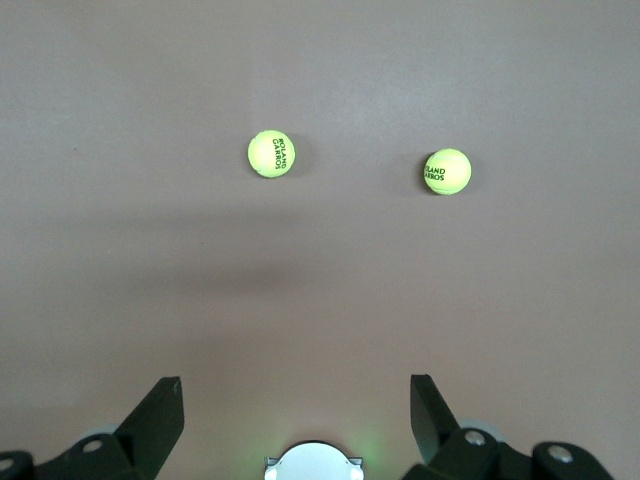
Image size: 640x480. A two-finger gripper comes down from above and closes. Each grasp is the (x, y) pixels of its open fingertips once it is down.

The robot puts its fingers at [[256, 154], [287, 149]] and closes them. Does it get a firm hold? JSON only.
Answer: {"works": false, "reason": "too_narrow"}

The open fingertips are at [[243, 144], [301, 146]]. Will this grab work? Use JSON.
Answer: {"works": true}

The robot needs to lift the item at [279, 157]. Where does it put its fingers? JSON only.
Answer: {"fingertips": [[268, 124], [276, 183]]}

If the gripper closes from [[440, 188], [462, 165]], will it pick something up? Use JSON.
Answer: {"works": false, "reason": "too_narrow"}

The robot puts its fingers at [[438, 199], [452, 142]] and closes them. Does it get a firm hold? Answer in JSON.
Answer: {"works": true}

